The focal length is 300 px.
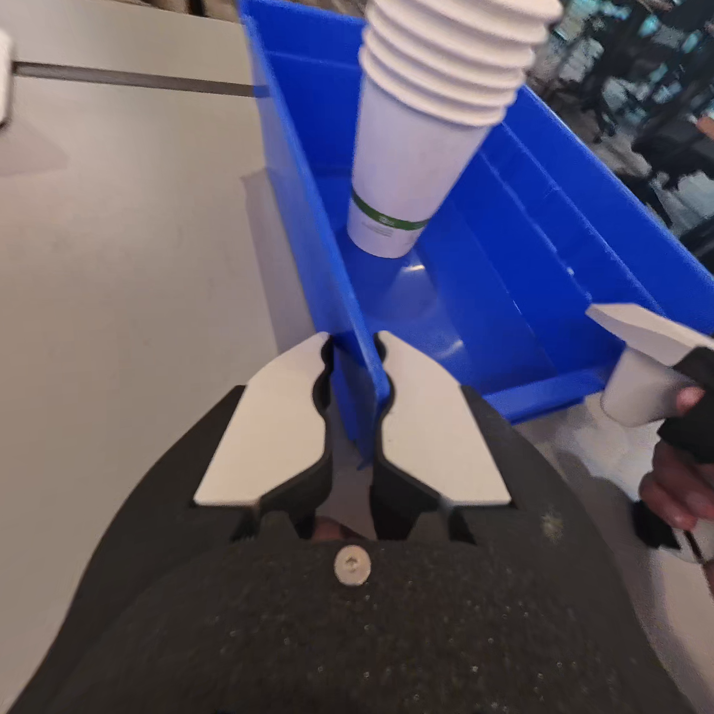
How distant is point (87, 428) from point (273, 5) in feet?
0.911

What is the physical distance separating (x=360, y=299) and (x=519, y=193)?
0.544 feet

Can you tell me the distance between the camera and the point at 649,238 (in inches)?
7.34

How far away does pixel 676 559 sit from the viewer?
19.6 centimetres

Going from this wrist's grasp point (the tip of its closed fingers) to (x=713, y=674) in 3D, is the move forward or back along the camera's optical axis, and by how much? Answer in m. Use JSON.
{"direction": "forward", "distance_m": 0.025}

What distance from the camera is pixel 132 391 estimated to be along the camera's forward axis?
6.46 inches

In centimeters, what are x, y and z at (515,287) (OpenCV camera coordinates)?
(14.2, -6.2, 26.7)

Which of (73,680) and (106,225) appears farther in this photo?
(106,225)

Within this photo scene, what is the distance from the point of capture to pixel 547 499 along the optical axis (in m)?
0.063

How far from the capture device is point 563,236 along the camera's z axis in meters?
0.226

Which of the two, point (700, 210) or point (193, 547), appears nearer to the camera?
point (193, 547)

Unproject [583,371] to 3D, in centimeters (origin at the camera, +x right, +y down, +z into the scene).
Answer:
(13.9, 0.9, 18.4)

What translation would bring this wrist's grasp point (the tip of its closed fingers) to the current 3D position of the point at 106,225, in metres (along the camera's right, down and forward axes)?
(-0.172, -0.081, 0.064)

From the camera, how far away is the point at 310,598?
0.045m

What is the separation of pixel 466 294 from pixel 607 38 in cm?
382.1

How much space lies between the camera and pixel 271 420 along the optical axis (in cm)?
8.2

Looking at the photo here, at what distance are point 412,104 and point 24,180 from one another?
0.266 m

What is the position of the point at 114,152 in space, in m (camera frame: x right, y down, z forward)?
(-0.195, -0.164, 0.240)

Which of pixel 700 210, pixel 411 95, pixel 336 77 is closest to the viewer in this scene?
pixel 411 95

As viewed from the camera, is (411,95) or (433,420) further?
(411,95)

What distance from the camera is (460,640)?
4.1 cm

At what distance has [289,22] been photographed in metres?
0.201

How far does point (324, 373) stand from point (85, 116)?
1.099 ft

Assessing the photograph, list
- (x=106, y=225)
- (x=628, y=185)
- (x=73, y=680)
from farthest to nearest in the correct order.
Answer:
(x=628, y=185) > (x=106, y=225) > (x=73, y=680)

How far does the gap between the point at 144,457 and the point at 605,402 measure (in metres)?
0.259

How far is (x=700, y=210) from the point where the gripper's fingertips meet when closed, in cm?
366.3

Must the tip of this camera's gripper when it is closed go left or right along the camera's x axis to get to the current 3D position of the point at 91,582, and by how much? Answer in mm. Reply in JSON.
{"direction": "left", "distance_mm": 43}
